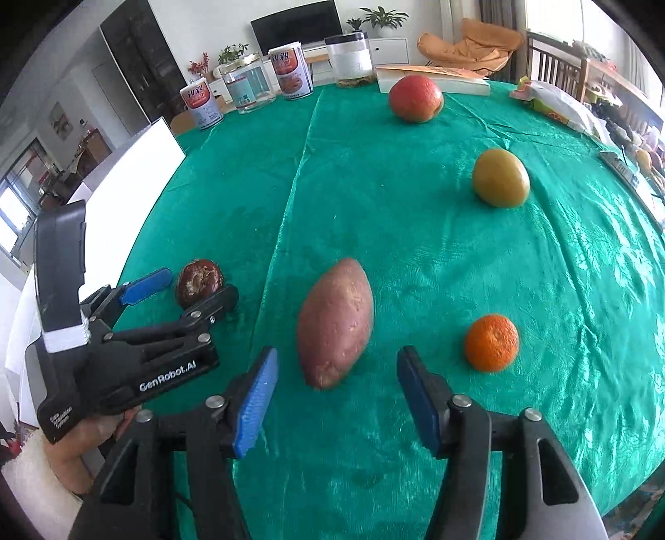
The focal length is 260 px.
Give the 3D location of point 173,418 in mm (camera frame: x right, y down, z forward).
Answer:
(-55, 45, 65)

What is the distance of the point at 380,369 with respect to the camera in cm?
13.7

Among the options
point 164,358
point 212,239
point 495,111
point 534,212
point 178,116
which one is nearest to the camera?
point 164,358

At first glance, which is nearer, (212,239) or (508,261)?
(508,261)

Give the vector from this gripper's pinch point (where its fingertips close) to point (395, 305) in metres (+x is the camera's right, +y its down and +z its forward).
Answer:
(0.035, -0.024, 0.025)

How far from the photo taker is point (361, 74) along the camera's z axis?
1.178ft

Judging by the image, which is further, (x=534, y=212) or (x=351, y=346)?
(x=534, y=212)

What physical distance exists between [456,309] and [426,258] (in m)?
0.041

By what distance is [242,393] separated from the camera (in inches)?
3.10

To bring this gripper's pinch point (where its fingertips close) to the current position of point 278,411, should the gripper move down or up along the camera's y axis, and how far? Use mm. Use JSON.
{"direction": "down", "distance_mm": 38}

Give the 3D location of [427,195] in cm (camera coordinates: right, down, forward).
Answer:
(7.7, -7.6, 19.6)

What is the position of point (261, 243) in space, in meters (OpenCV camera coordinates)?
(-0.063, -0.035, 0.205)

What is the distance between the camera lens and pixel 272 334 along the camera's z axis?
0.529 ft

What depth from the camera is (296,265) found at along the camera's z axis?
186 mm

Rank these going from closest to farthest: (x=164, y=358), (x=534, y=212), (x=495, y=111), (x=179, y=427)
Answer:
(x=179, y=427), (x=164, y=358), (x=534, y=212), (x=495, y=111)

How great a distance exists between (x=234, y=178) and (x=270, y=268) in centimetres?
16.5

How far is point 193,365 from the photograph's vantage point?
110 millimetres

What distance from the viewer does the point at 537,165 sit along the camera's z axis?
0.636 feet

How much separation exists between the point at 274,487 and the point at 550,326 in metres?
0.197

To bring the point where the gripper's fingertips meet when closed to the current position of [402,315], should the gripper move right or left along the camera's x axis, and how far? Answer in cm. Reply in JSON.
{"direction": "right", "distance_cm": 3.9}

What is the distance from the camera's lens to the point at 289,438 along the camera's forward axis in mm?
125

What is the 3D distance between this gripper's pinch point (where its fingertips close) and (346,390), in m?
0.023

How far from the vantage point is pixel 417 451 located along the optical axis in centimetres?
10.9

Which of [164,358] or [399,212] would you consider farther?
[399,212]

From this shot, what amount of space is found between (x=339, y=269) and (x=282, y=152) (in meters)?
0.224

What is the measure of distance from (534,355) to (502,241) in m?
0.087

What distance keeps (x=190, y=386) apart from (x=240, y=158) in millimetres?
287
